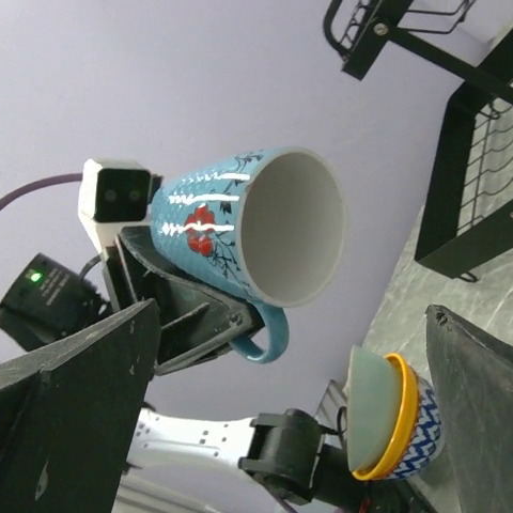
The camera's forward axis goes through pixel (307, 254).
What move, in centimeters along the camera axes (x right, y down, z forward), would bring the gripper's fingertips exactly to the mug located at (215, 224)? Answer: (-3.8, -3.3, 7.0)
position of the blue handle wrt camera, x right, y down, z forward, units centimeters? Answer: (-2.0, 3.3, 25.5)
